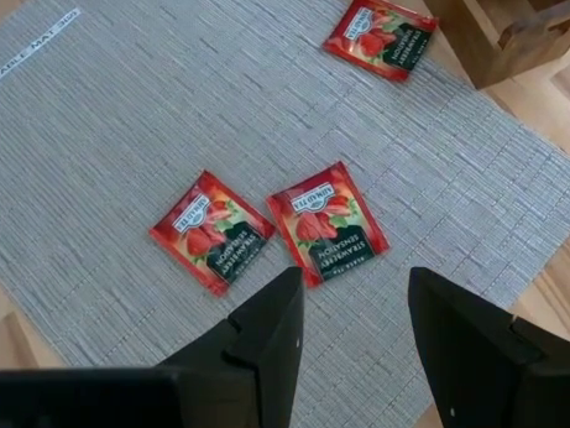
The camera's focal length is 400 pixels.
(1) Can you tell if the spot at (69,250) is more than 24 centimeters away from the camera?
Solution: Yes.
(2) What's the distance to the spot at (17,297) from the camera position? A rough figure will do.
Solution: The distance between the lens and the spot at (17,297) is 32 centimeters.
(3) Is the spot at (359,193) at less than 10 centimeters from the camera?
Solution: No.
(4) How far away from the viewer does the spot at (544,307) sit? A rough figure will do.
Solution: The camera is separated from the spot at (544,307) by 26 centimeters.
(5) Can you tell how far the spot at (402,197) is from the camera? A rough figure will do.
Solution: In this image, the depth of the spot at (402,197) is roughly 29 centimeters.
